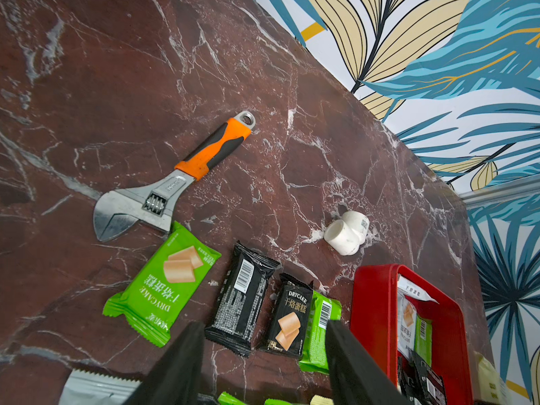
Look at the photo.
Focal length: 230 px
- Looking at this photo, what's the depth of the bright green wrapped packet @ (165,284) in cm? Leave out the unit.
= 17.9
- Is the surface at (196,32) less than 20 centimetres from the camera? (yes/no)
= No
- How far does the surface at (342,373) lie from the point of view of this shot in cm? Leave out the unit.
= 7.8
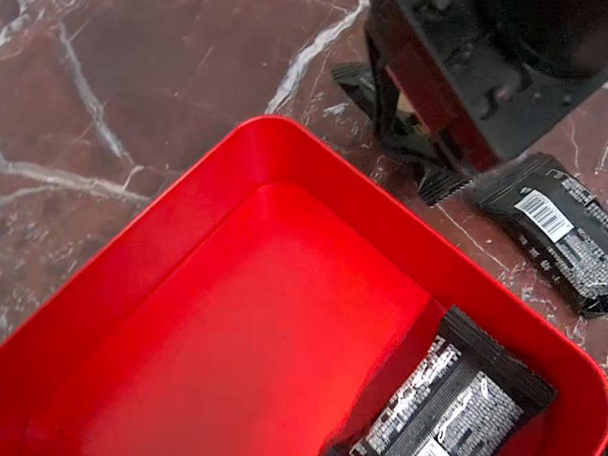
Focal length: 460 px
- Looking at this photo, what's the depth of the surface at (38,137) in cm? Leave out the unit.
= 28.5
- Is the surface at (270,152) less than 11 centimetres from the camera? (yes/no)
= No
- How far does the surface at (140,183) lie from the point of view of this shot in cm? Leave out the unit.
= 26.9
